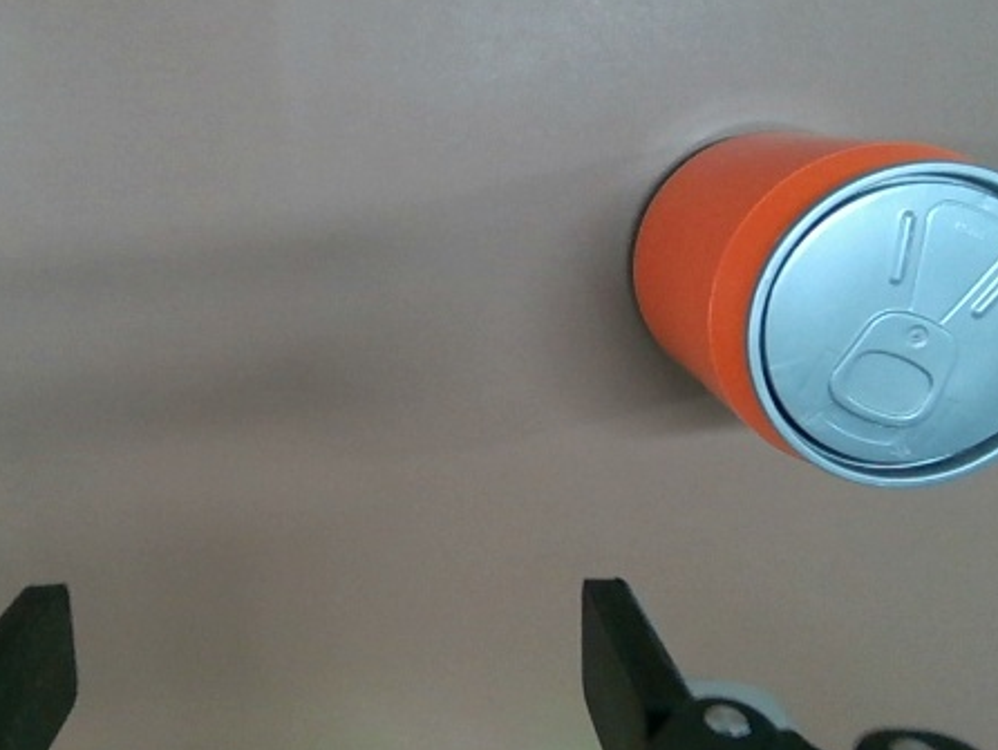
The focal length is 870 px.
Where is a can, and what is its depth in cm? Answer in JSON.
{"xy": [880, 298], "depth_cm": 42.4}
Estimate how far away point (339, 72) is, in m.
0.60
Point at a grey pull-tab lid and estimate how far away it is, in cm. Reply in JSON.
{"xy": [920, 321], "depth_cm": 42.5}
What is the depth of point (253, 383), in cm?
65.5
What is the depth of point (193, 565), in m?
0.69
